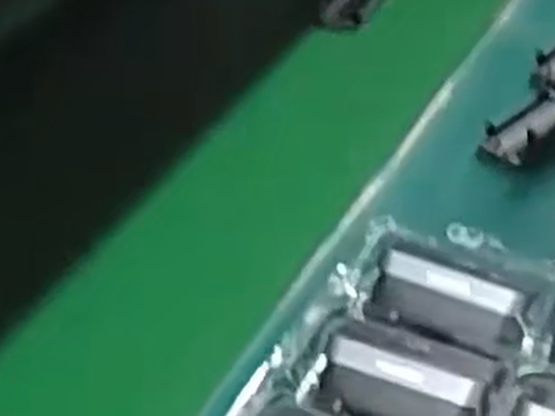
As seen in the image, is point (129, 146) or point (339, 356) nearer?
point (339, 356)

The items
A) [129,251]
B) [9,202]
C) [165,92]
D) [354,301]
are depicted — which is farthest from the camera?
[165,92]

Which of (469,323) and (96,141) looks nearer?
(469,323)

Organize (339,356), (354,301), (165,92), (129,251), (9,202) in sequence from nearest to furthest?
(339,356), (354,301), (129,251), (9,202), (165,92)

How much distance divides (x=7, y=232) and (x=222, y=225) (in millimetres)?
352

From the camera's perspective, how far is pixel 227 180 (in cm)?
66.5

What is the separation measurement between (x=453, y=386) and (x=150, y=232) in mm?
260

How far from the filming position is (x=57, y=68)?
96.2cm

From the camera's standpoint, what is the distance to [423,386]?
0.431 metres

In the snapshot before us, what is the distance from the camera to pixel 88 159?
39.35 inches

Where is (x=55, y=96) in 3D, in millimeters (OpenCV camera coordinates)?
(-203, -102, 965)

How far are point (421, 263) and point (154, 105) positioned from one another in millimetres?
600

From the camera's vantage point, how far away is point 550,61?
2.272 feet

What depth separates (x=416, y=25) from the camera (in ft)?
2.468

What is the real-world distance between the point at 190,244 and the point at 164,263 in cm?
2.2

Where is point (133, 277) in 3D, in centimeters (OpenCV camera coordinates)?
(-8.6, 4.2, 61.7)

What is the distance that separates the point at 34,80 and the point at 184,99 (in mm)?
166

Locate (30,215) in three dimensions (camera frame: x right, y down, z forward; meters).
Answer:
(-0.225, 0.008, 0.957)

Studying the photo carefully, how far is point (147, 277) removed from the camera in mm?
623

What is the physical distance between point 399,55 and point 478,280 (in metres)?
0.288

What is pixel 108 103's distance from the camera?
1006 millimetres

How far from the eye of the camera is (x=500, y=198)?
2.031ft

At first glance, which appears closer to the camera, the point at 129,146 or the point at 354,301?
the point at 354,301
